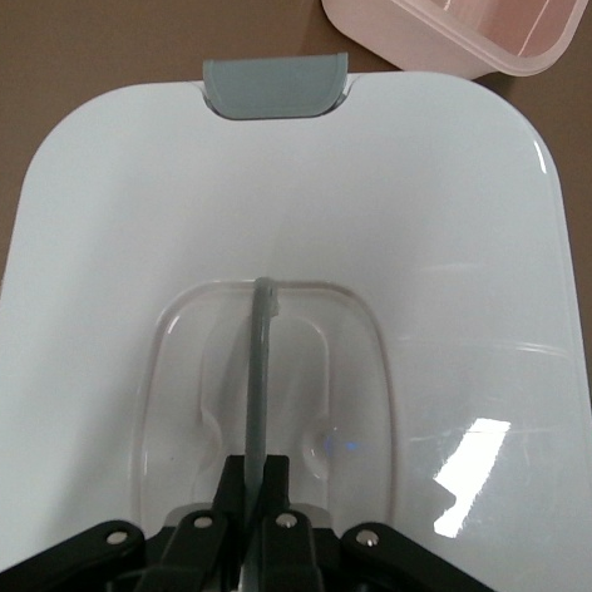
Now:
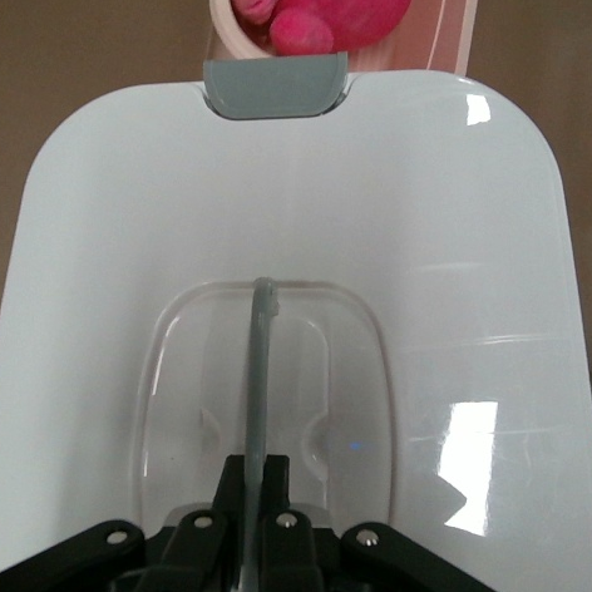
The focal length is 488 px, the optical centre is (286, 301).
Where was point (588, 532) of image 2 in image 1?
moved
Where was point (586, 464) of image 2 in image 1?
moved
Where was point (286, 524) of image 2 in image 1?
on the gripper
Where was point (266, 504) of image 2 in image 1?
on the gripper
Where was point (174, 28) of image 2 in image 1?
out of view
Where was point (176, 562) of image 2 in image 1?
on the gripper
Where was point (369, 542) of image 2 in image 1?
on the gripper
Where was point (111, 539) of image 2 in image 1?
on the gripper
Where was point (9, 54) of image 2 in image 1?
out of view
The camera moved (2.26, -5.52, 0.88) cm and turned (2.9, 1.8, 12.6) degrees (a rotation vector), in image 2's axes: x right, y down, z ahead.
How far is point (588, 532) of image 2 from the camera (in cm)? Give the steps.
Same point in image 1: it moved, so can't triangulate
Estimated depth ≈ 15.3 cm
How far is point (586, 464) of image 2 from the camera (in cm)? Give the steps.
Same point in image 1: it moved, so can't triangulate
Estimated depth ≈ 15.7 cm
